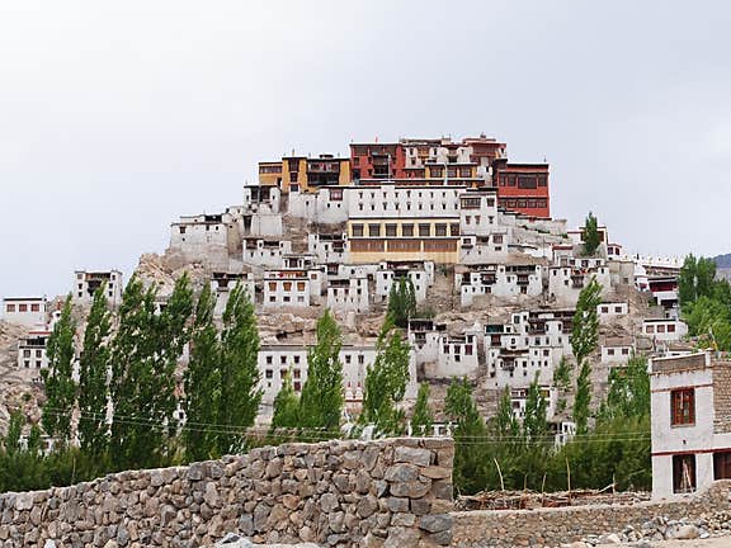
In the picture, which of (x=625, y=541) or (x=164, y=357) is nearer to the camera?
(x=625, y=541)

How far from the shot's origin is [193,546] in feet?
34.6

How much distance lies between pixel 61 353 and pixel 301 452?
3329 cm

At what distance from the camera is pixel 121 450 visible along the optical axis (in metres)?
31.9

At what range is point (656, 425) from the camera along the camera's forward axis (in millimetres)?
35315

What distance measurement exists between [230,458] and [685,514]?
17016mm

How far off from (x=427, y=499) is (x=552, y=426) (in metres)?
64.3

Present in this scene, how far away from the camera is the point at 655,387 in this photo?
1392 inches

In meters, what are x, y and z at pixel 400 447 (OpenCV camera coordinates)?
(0.23, 1.15, 8.80)

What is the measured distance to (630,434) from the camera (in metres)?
43.1

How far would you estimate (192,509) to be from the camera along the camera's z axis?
35.4ft

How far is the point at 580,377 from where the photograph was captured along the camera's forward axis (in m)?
67.0

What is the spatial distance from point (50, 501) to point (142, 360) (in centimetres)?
2631

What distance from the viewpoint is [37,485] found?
31.4 m

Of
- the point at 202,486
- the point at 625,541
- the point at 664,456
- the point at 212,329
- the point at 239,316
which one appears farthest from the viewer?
the point at 239,316

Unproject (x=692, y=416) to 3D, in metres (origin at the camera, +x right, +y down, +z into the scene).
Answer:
(8.47, 3.70, 33.92)

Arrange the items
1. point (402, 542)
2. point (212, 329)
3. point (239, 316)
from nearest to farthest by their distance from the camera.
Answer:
point (402, 542), point (212, 329), point (239, 316)

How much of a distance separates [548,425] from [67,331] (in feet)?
68.2

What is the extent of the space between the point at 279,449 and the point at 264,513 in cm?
50

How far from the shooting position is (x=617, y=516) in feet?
84.8

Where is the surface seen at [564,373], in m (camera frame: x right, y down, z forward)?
(11.26, 5.65, 74.72)

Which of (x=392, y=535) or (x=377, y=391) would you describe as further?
(x=377, y=391)

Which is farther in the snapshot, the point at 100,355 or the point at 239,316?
the point at 239,316
